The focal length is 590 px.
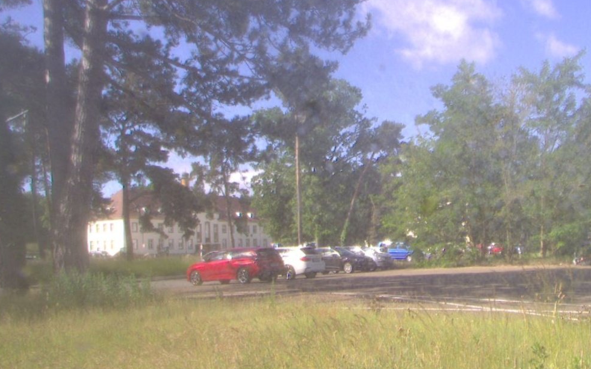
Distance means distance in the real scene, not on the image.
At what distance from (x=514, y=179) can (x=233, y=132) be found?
15.7 m

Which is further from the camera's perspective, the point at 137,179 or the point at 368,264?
the point at 137,179

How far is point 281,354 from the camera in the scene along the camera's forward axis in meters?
5.83

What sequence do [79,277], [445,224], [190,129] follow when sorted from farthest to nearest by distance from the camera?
[445,224], [190,129], [79,277]

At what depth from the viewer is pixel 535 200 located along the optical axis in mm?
29782

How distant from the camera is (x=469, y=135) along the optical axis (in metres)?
28.5

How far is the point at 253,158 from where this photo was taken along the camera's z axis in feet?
64.1

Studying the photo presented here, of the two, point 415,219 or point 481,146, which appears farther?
point 415,219

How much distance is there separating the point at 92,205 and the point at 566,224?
68.7 feet

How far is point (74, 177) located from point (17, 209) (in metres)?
1.43

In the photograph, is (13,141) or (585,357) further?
(13,141)

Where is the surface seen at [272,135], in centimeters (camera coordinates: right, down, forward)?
(-67, -144, 1909)

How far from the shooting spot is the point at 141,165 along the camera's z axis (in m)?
42.8

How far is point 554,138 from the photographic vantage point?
29.1m

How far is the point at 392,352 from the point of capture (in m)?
5.38

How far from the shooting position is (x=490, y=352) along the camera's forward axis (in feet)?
16.1

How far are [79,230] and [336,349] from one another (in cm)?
1059

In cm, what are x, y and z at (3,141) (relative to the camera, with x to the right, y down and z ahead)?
(-643, -86, 1447)

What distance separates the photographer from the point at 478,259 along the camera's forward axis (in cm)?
3058

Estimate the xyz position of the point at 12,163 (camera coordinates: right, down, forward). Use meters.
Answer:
(-6.35, -0.39, 14.67)

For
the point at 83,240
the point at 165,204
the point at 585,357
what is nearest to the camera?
the point at 585,357

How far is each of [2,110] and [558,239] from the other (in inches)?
948

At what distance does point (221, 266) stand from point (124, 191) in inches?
897
